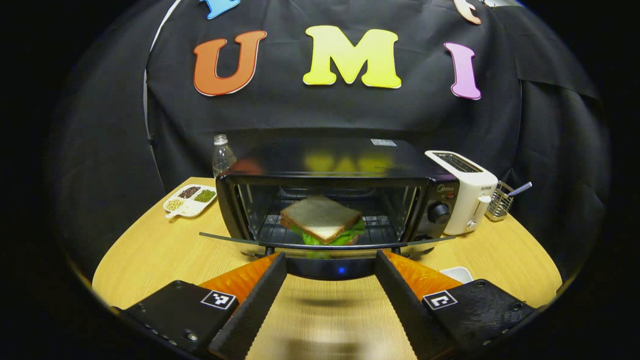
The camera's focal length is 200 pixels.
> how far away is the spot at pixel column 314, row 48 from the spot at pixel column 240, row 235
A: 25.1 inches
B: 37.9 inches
A: 25.1 inches
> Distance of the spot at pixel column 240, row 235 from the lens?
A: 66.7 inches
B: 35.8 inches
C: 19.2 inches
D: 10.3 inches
D: 10.3 inches
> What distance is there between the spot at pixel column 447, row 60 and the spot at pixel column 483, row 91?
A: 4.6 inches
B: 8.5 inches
B: 8.5 inches
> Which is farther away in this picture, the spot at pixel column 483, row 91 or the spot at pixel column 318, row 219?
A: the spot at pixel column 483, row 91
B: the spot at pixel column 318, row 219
A: the spot at pixel column 483, row 91
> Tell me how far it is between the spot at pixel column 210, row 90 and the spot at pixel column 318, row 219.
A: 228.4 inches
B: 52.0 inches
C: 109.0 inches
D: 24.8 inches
D: 24.8 inches
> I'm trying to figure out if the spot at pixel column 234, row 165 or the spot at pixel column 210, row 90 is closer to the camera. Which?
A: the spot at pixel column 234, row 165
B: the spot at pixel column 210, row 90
A: the spot at pixel column 234, row 165
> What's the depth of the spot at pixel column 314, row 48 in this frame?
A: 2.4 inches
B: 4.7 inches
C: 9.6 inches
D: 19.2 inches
D: 19.2 inches
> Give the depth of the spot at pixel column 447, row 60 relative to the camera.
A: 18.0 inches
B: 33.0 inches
A: 18.0 inches
